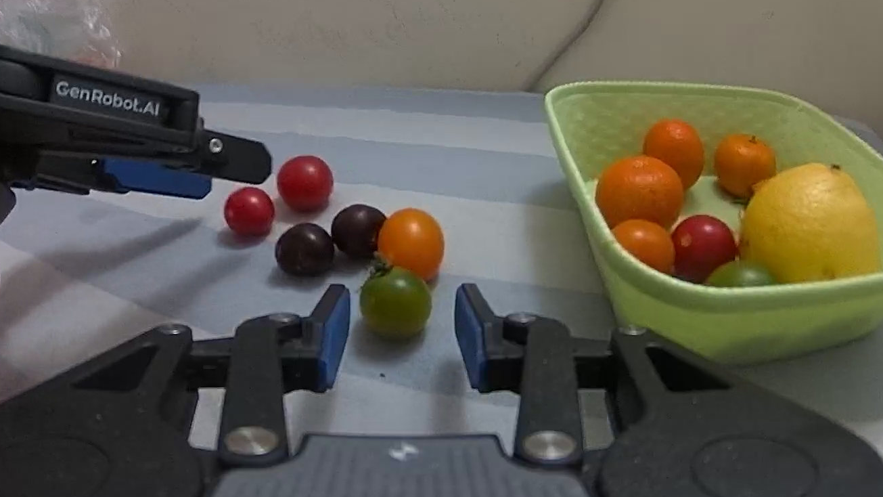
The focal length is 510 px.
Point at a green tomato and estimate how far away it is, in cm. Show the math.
Location: (395, 299)
Edge pixels: (395, 267), (395, 338)
Size in the image = 338 - 267 = 71 px
Physical size ≈ 2.5 cm
Distance from the camera = focal length · physical size / size in the image = 510 · 2.5 / 71 = 18.0 cm
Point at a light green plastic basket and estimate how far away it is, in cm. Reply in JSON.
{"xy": [598, 122], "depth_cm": 26.0}
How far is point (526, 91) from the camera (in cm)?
43.2
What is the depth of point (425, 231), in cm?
20.1
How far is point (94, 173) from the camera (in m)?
0.200
